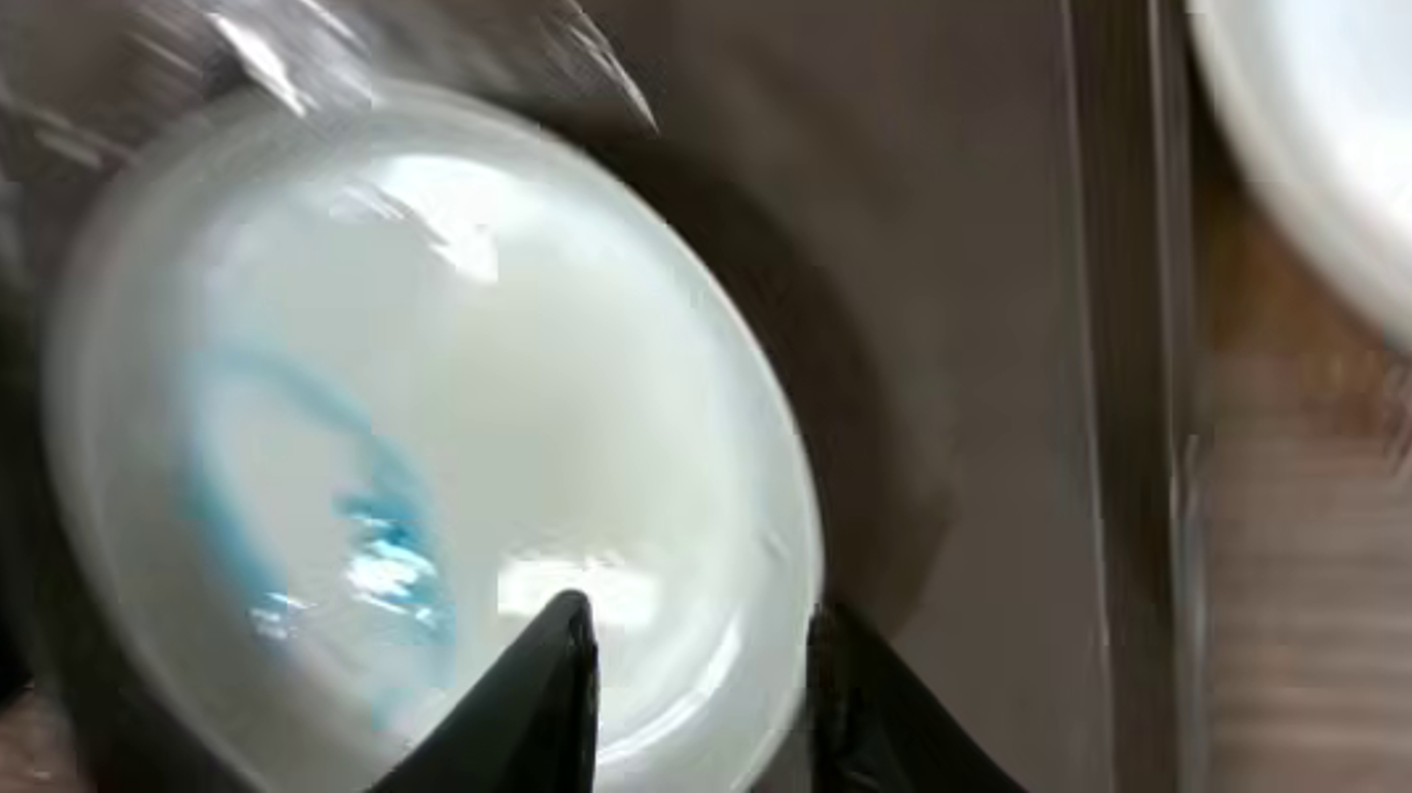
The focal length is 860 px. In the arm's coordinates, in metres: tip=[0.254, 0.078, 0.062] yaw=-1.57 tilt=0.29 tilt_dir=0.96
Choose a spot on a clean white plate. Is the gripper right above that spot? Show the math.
Clean white plate: at (1408, 82)
Spot straight below the gripper: (791, 403)
Error right in the picture ≈ 0.089 m
Error up in the picture ≈ 0.060 m
Picture right, in the arm's axes = (cos(yaw), sin(yaw)) = (cos(-1.57), sin(-1.57)) = (0.001, -1.000)
Picture up, in the arm's axes = (-sin(yaw), cos(yaw)) = (1.000, 0.001)
Move = error right * picture right + error up * picture up = 0.089 * (0.001, -1.000) + 0.060 * (1.000, 0.001) = (0.060, -0.089) m
Goal = tip + move = (0.254, 0.078) + (0.060, -0.089) = (0.314, -0.011) m
Distance to move = sqrt(0.060^2 + (-0.089)^2) = 0.107 m
Lined up (within 0.02 m)? 0.107 >= 0.02, so no
